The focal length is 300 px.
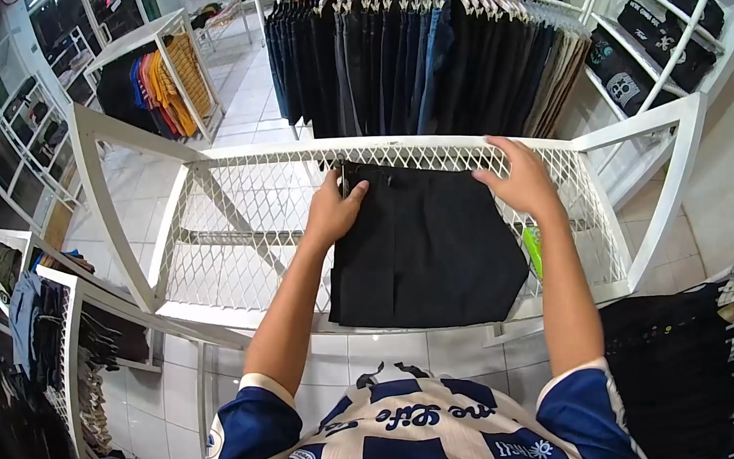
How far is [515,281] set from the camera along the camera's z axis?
41.8 cm

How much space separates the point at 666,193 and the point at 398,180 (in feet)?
1.568

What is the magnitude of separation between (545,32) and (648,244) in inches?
42.04

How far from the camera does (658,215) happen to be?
1.076ft

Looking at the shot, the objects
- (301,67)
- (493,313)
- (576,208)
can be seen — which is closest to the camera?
(493,313)

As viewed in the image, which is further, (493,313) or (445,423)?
(493,313)

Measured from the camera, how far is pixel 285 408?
1.055 feet

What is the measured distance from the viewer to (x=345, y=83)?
49.29 inches

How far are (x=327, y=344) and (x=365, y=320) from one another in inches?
45.01

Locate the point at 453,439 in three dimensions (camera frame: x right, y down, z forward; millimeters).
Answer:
(83, 230, 256)

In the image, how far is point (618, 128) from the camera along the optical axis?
404 millimetres

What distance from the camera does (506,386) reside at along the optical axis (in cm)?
127.6

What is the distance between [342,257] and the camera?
445mm

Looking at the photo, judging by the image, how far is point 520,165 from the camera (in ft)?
1.181

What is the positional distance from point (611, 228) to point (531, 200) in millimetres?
328

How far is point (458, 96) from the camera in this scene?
1252 millimetres

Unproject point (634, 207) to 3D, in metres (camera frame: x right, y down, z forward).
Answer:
(1.930, -0.123, 1.538)

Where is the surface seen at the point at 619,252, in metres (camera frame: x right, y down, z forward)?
(0.504, 0.060, 0.448)

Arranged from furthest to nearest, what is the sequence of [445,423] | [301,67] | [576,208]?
[301,67] > [576,208] > [445,423]

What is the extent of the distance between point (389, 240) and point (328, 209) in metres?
0.103

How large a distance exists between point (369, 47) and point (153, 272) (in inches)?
43.40

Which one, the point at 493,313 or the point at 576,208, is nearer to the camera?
the point at 493,313

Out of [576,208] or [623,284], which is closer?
[623,284]
